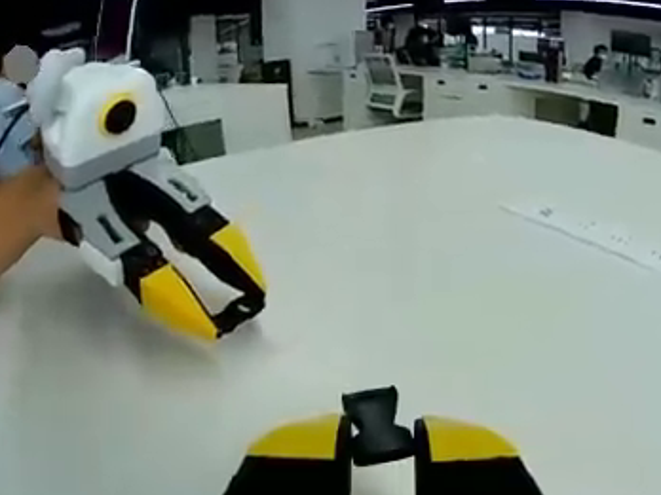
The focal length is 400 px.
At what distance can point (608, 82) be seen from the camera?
3.13 metres

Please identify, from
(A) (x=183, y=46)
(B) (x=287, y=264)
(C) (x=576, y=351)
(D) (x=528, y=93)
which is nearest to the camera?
(C) (x=576, y=351)

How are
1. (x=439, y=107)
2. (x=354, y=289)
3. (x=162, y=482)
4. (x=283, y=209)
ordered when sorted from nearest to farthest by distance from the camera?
1. (x=162, y=482)
2. (x=354, y=289)
3. (x=283, y=209)
4. (x=439, y=107)

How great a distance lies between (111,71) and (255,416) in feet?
0.69

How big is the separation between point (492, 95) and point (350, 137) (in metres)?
2.20

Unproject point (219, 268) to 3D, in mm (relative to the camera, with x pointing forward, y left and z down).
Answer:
(240, 68, 13)

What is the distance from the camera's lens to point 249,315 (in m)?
0.22

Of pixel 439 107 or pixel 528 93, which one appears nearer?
pixel 528 93

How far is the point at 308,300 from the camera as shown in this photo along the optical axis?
25.8cm

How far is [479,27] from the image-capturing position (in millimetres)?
4911

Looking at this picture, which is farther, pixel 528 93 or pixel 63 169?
pixel 528 93

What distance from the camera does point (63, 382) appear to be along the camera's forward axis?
193mm

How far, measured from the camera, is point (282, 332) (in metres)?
0.23

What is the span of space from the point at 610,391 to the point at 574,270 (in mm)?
125

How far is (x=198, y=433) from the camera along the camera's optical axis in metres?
0.17

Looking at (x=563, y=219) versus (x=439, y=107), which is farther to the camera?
(x=439, y=107)

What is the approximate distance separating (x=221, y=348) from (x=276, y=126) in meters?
2.06

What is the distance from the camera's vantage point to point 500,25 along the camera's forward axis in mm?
4761

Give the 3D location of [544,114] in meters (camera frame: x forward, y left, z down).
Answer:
(2.485, -1.515, -0.973)

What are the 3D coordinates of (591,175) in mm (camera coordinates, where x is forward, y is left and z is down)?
(463, -357, -101)

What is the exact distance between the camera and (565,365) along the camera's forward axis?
17.8 cm

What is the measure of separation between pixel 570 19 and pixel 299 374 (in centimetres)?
616.2

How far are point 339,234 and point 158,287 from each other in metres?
0.18
